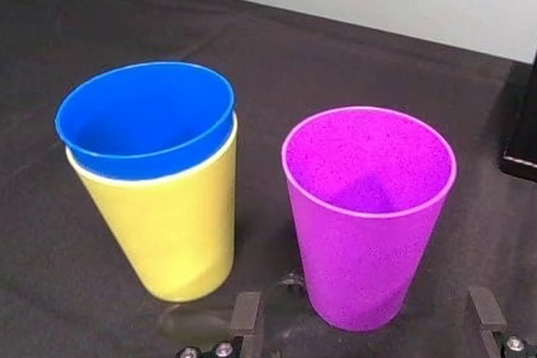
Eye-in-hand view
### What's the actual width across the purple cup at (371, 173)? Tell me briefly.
The purple cup at (371, 173) has a width of 0.056 m.

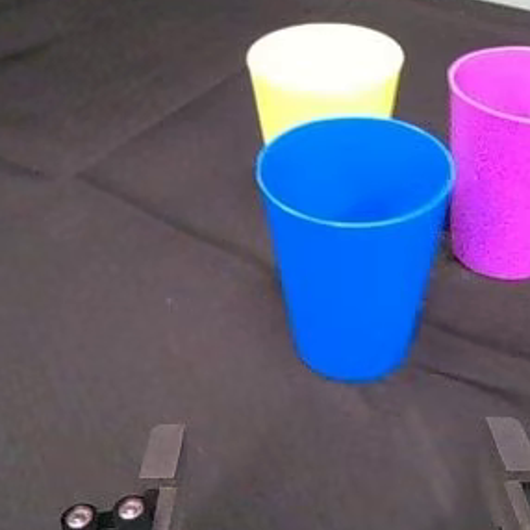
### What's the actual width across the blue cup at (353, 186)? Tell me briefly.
The blue cup at (353, 186) has a width of 0.055 m.

